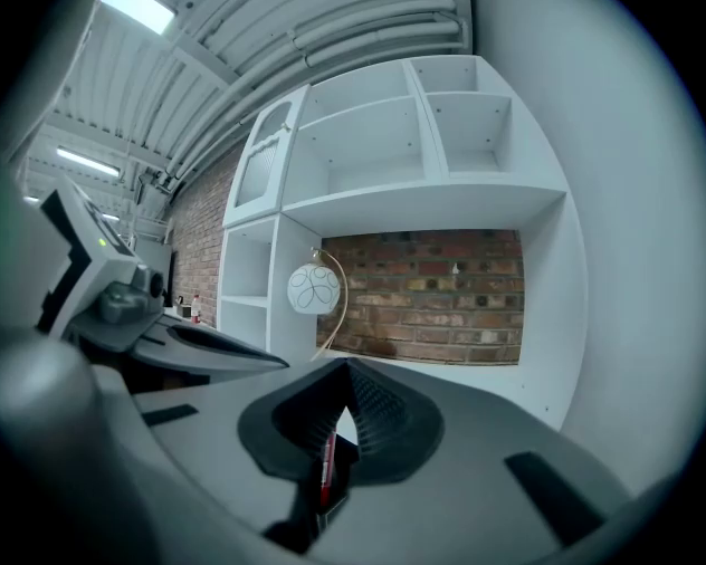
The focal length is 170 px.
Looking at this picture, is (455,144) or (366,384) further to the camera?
(455,144)

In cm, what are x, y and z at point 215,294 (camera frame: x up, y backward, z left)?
(-9.8, -106.1, 104.3)

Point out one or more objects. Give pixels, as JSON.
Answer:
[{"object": "pen", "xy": [327, 466]}]

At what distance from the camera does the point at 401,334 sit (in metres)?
0.583

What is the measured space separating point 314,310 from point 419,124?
605mm

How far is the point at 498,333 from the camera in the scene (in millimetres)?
459

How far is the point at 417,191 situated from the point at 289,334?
19.62 inches

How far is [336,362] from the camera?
0.105 m

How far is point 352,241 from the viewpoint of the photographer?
674mm

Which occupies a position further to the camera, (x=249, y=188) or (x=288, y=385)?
(x=249, y=188)

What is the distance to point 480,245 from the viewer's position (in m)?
0.498

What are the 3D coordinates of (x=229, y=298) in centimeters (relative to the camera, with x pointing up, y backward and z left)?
(-5.6, -47.9, 40.5)

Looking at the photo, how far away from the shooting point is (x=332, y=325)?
0.684 meters

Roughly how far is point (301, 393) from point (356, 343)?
605mm

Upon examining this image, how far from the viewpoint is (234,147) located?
4.092ft

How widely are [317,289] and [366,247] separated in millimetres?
347

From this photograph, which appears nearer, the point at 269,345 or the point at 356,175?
the point at 269,345

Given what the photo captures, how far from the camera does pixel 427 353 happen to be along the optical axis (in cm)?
54.5
